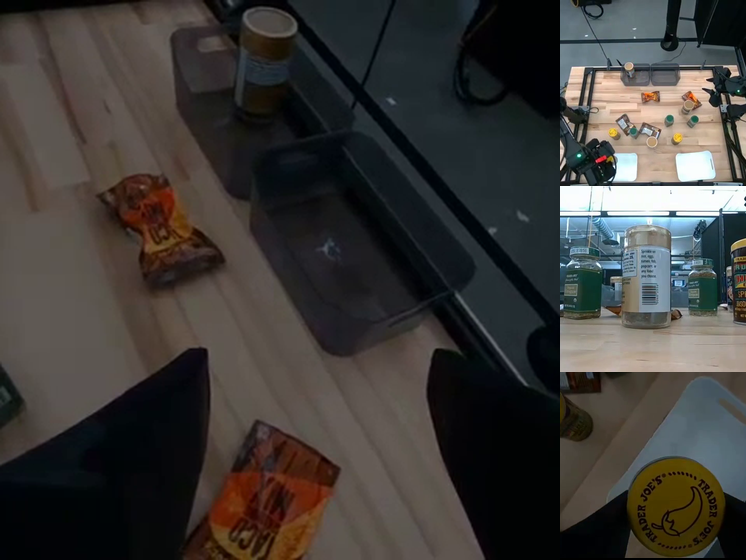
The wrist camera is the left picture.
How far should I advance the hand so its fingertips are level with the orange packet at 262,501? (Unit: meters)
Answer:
0.191
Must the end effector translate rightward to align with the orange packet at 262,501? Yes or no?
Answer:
no
